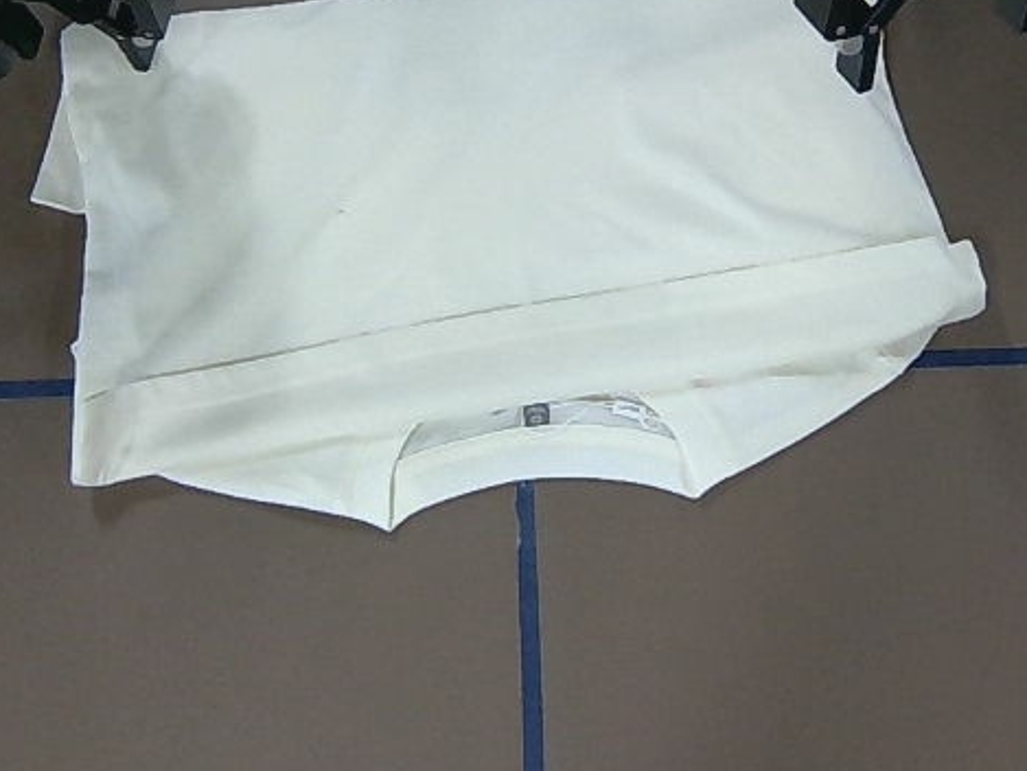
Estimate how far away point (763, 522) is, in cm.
80.6
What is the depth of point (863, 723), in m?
0.766
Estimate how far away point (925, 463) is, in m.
0.820
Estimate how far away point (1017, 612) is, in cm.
79.1
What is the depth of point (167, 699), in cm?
75.6
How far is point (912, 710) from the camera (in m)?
0.770
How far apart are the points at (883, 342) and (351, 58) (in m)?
0.348
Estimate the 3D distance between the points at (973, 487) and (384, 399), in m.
0.320
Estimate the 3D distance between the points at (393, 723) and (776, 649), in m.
0.197
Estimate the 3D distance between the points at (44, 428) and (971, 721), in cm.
50.9
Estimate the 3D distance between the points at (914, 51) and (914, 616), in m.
0.338
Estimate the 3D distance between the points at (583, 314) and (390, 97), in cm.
17.1
